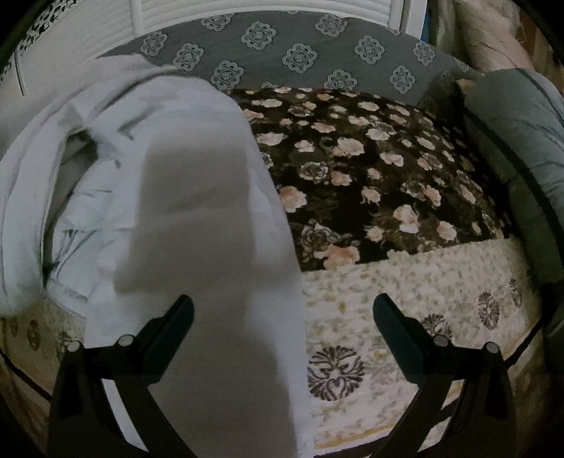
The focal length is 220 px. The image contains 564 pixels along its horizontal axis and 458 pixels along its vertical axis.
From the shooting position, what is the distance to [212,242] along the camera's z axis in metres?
0.128

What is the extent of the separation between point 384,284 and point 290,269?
3.92 inches

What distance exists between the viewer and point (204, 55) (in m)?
0.365

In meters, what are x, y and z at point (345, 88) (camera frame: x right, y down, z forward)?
(0.154, -0.347, 0.426)

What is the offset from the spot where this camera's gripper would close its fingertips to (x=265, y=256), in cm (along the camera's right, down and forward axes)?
(-1.2, -2.0, 0.7)

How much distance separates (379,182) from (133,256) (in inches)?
10.84

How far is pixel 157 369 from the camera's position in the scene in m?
0.061

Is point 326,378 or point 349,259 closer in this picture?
point 326,378

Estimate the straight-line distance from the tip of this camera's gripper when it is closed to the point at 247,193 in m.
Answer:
0.073

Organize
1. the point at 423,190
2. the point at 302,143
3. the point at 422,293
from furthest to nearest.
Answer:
the point at 302,143, the point at 423,190, the point at 422,293

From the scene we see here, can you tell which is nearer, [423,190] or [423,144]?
[423,190]

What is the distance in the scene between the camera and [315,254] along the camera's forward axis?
0.200m

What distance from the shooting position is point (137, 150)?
5.65 inches

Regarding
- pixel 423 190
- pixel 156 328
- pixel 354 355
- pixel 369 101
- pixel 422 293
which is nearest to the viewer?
pixel 156 328

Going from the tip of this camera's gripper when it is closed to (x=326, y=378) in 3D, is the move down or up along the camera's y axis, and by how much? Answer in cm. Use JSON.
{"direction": "down", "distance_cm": 7.7}

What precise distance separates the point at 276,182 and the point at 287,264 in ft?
0.455

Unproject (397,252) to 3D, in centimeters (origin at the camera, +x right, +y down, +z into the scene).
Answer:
(11.7, 2.2, 19.9)

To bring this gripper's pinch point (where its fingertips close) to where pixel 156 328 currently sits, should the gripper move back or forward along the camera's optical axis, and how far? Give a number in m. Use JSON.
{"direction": "back", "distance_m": 0.057}

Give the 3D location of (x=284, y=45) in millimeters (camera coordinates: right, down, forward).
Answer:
(4, -431, 365)

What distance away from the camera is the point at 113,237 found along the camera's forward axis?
0.394 feet

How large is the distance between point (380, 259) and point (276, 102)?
0.349 metres

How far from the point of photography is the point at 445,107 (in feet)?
1.385

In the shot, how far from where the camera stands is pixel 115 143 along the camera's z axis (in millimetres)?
141

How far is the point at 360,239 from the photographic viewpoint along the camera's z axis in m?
0.210

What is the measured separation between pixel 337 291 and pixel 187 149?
0.172 meters

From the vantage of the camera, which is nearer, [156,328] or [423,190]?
[156,328]

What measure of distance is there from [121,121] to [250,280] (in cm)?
19.4
